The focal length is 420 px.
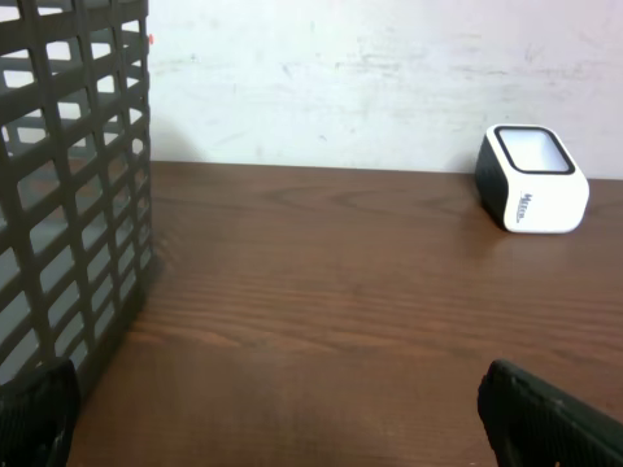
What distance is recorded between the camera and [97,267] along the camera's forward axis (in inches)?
9.39

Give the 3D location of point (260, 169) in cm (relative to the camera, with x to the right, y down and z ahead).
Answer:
(-7.3, -9.0, 58.7)

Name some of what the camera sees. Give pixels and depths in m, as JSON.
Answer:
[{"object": "white barcode scanner", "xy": [531, 178], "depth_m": 0.457}]

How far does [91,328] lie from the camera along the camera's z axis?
238 mm

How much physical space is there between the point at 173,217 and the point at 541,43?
48.3cm

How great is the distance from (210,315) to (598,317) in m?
0.325

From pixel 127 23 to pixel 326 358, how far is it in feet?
0.840

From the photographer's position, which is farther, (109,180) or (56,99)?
(109,180)

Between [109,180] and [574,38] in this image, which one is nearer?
[109,180]

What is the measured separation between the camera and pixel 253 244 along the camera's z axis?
0.432m

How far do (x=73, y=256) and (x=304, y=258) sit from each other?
0.791 ft

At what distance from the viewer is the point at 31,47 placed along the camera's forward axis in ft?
0.498

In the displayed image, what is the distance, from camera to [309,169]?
59.5 cm

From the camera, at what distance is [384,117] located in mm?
563

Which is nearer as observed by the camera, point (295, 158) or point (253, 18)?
point (253, 18)

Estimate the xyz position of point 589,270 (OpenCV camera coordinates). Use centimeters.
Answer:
(27.0, 3.6, 43.1)

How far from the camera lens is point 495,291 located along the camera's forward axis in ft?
1.290

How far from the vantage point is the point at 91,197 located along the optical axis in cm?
22.0
